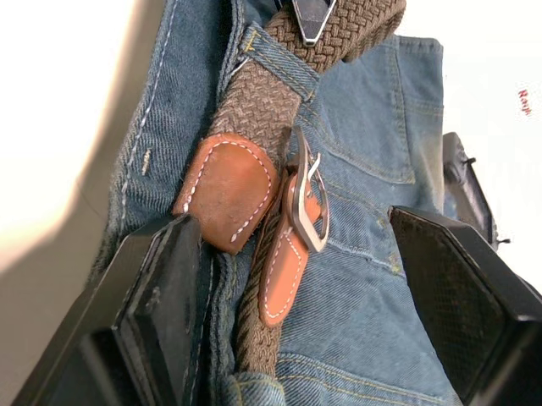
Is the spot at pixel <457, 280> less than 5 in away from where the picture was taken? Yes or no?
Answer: yes
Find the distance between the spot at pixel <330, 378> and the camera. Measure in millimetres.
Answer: It's roughly 133 mm from the lens.
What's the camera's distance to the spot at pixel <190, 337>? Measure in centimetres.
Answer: I'd estimate 8.6 cm.
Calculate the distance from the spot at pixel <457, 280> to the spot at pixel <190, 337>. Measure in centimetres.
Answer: Approximately 6.5 cm.
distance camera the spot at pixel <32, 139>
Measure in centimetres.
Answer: 8.5 cm, roughly.
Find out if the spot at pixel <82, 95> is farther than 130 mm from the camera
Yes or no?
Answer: no
